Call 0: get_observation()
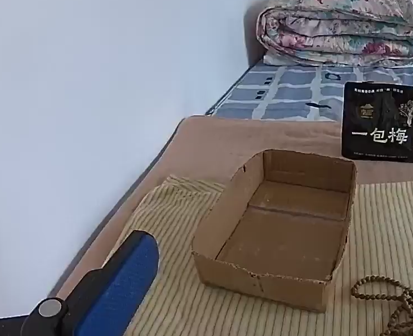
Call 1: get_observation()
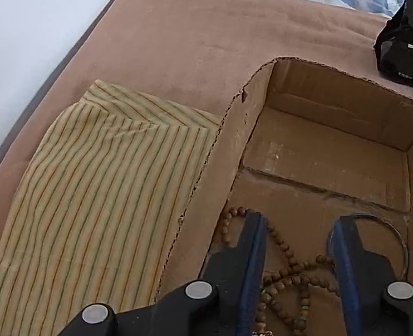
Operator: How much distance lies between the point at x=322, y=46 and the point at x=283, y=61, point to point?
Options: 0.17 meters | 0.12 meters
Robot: 0.17 meters
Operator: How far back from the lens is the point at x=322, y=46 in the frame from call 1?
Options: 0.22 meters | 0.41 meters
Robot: 0.41 meters
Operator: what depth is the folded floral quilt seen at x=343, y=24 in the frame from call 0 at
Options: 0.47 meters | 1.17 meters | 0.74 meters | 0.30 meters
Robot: 1.17 meters
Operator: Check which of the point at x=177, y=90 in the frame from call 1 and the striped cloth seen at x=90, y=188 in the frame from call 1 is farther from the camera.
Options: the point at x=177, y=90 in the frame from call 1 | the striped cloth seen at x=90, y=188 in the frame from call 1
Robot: the point at x=177, y=90 in the frame from call 1
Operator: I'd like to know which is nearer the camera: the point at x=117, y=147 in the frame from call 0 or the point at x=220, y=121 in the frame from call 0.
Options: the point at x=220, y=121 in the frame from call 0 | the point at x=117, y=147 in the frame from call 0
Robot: the point at x=117, y=147 in the frame from call 0
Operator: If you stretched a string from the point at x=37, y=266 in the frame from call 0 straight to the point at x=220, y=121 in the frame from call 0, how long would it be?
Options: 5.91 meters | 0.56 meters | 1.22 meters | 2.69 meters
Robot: 0.56 meters
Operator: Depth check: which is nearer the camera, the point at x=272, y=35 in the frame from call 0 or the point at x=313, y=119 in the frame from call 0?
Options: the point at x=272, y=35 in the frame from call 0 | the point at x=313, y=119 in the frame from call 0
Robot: the point at x=313, y=119 in the frame from call 0
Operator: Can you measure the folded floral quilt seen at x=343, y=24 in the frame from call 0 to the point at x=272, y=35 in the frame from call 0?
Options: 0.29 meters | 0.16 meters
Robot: 0.29 meters
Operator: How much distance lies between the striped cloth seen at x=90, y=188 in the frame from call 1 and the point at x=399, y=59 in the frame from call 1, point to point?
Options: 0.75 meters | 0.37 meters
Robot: 0.37 meters
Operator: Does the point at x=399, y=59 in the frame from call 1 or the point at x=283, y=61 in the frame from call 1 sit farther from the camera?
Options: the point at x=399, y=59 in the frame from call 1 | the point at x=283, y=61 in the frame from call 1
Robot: the point at x=399, y=59 in the frame from call 1
